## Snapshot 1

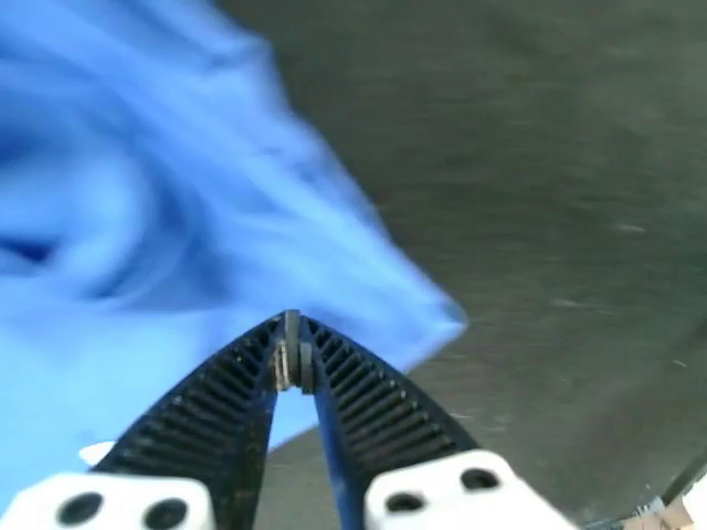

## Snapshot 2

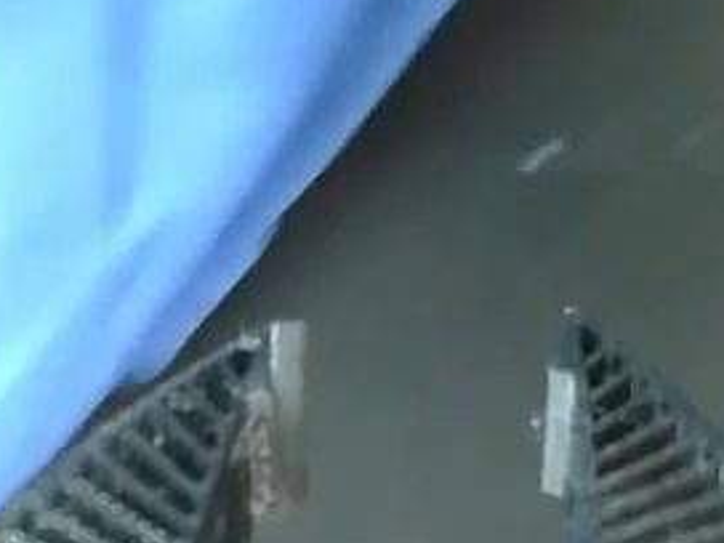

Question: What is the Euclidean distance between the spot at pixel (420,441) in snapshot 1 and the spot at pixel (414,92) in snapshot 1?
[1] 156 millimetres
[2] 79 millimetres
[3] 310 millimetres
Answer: 2

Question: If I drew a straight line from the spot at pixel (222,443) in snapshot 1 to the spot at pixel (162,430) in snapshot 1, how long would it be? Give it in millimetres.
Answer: 11 millimetres

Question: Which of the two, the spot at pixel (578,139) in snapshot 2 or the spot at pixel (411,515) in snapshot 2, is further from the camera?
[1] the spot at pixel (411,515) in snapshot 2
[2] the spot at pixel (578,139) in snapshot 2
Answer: 1

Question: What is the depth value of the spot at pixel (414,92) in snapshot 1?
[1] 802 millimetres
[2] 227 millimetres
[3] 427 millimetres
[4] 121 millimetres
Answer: 4

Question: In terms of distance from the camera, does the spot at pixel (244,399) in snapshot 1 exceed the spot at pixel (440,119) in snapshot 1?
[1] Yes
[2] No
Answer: 2

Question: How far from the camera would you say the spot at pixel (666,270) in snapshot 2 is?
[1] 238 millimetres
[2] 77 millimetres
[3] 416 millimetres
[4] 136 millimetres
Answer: 1

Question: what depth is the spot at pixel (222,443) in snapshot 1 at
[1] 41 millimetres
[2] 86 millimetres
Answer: 2

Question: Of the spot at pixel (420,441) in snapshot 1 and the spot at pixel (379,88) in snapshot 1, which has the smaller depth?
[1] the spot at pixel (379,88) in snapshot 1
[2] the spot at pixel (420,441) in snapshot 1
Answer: 2

